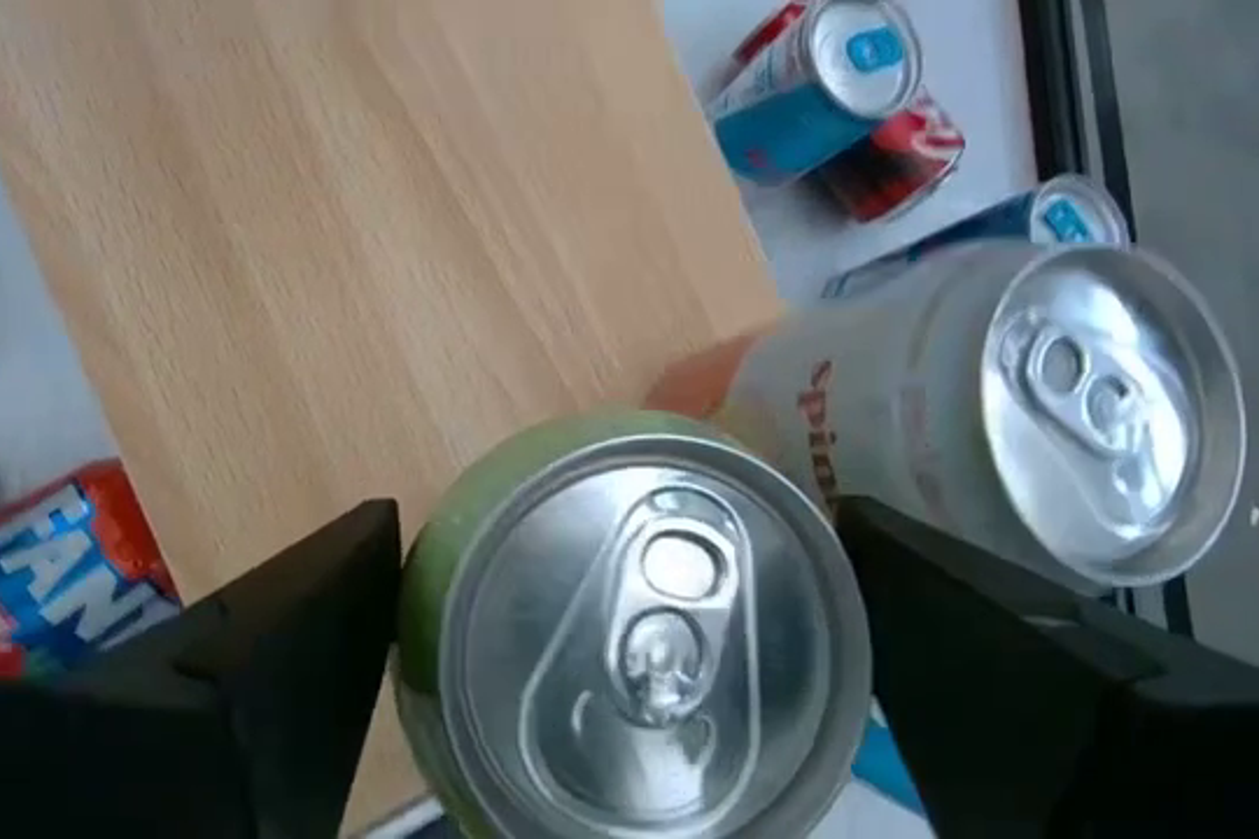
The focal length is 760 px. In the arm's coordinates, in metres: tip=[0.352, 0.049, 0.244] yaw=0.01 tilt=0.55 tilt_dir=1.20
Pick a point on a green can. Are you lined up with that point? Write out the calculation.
Green can: at (623, 586)
Where the gripper would land: (624, 545)
Offset right in the picture ≈ -0.005 m
Offset up in the picture ≈ -0.005 m
Picture right, in the arm's axes = (cos(yaw), sin(yaw)) = (cos(0.01), sin(0.01)) = (1.000, 0.010)
Picture up, in the arm's axes = (-sin(yaw), cos(yaw)) = (-0.010, 1.000)
Move = offset right * picture right + offset up * picture up = -0.005 * (1.000, 0.010) + (-0.005) * (-0.010, 1.000) = (-0.005, -0.005) m
Goal = tip + move = (0.352, 0.049) + (-0.005, -0.005) = (0.347, 0.044) m
Distance to move = sqrt((-0.005)^2 + (-0.005)^2) = 0.007 m
Lined up (within 0.02 m)? 0.007 < 0.02, so yes
